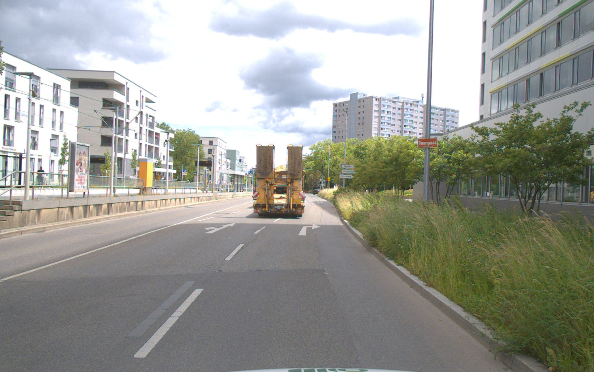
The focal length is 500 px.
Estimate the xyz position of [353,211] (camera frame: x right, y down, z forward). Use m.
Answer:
(2.24, 1.18, 21.89)

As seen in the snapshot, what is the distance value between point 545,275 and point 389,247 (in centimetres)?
527

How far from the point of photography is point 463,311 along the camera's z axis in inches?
233

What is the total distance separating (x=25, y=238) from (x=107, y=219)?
7.38 metres

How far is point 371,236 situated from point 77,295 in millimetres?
7191

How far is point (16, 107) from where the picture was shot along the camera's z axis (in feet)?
175

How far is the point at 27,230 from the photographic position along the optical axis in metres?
15.1

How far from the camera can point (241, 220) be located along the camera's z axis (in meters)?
22.8

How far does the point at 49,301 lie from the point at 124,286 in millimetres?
1209

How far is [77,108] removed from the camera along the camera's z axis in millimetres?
67729

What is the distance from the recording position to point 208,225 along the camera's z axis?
19561 mm

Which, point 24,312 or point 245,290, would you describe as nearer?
point 24,312

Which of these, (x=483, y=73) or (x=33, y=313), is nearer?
(x=33, y=313)

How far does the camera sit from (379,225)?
480 inches

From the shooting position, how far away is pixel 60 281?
8074mm

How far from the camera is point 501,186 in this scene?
31.9 m

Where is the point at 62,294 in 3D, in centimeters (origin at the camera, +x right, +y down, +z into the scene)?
(-338, 149, 705)

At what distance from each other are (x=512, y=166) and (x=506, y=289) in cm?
974

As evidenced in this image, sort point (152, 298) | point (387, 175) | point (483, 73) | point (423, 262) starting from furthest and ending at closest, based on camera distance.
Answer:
point (483, 73) > point (387, 175) > point (423, 262) > point (152, 298)

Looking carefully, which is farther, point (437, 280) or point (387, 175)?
point (387, 175)

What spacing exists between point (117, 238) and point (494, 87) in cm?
4636

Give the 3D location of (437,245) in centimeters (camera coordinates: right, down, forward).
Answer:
(249, 110, 915)

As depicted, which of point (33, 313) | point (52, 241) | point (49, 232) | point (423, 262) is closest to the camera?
point (33, 313)
